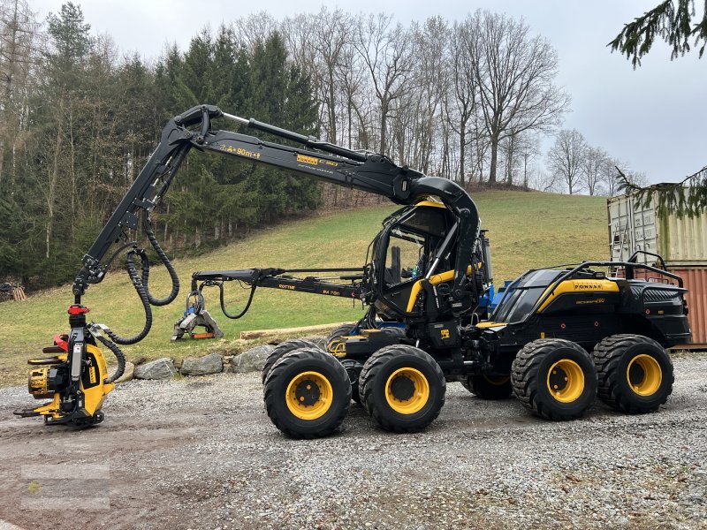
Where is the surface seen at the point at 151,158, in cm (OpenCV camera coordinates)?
(-240, -126, 644)

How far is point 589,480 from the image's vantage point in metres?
4.12

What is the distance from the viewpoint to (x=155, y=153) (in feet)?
21.6

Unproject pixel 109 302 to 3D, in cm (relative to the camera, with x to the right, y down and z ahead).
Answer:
(-1065, 164, 2366)

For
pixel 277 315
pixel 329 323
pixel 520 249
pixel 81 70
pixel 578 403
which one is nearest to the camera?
pixel 578 403

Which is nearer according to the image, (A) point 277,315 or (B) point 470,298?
(B) point 470,298

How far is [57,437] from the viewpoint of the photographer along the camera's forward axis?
5809 mm

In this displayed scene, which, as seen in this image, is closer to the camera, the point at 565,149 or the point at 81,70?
the point at 81,70

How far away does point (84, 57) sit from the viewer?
35.6m

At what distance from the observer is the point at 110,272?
99.4 feet

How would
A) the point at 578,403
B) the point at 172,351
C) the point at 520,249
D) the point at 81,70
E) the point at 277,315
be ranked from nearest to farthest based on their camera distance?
1. the point at 578,403
2. the point at 172,351
3. the point at 277,315
4. the point at 520,249
5. the point at 81,70

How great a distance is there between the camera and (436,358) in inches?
266

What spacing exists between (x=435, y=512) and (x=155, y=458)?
2666mm

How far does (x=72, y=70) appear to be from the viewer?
1315 inches

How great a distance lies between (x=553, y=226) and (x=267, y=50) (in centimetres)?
2551

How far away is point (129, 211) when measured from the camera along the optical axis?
6395 millimetres

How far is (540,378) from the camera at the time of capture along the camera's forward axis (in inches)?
235

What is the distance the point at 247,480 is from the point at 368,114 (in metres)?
47.0

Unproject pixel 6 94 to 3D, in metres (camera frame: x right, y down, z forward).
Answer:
(-17.79, -8.77, 27.83)

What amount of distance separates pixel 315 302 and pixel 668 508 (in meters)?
16.6

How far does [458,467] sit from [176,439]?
295 centimetres

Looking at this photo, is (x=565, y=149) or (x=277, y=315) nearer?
(x=277, y=315)

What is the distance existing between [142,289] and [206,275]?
285 cm
